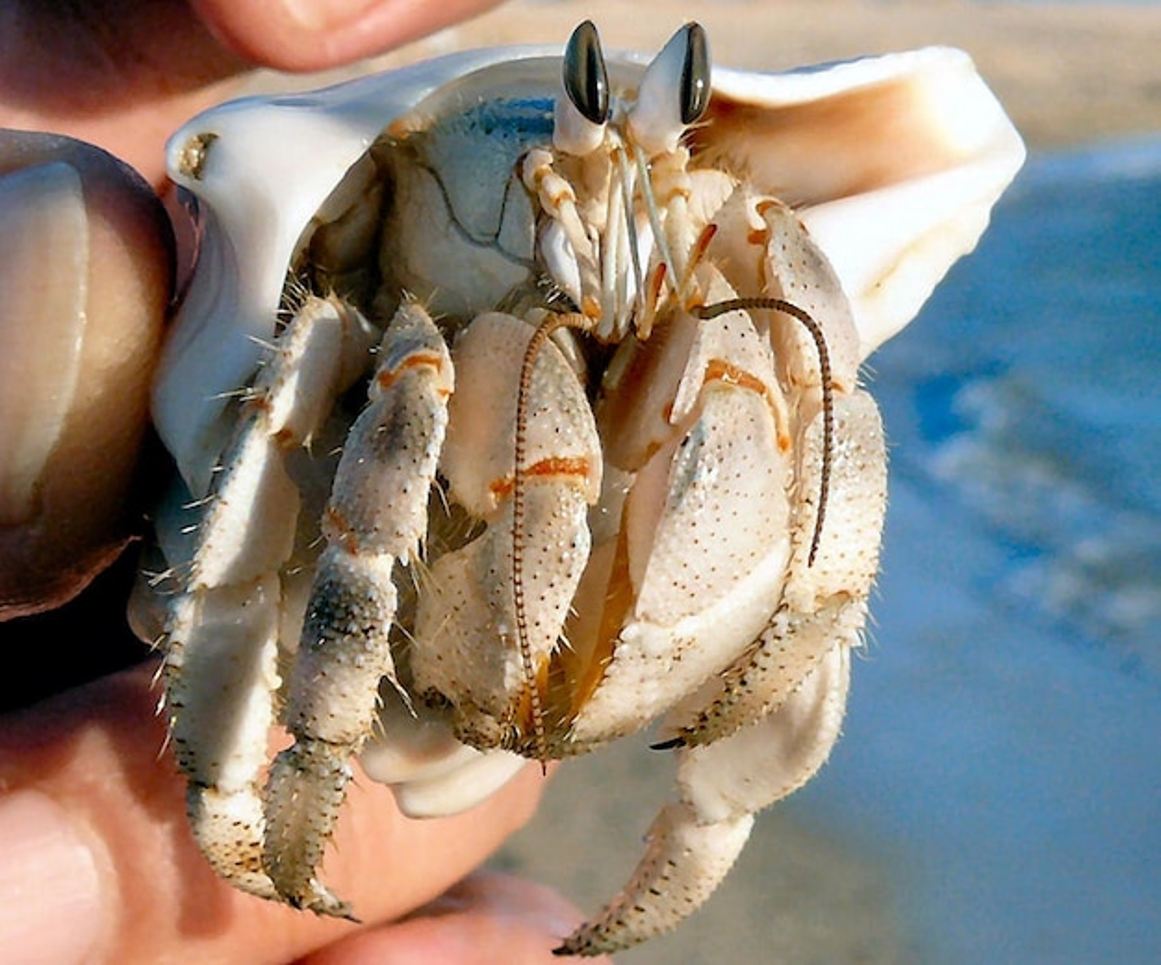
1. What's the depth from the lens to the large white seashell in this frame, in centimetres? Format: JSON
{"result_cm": 11.6}
